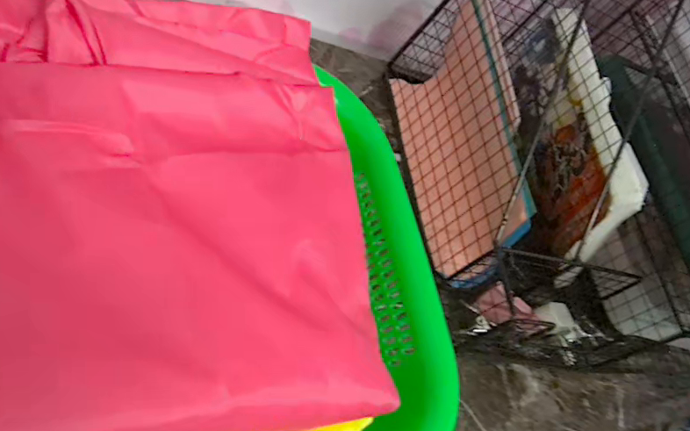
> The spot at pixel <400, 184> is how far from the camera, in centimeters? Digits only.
42.6
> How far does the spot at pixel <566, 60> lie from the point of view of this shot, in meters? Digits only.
0.596
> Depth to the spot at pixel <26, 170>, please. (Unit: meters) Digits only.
0.254
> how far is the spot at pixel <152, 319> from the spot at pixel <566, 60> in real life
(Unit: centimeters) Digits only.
46.7
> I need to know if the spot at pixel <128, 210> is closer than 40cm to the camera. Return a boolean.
True
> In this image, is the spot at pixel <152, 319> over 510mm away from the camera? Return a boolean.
False
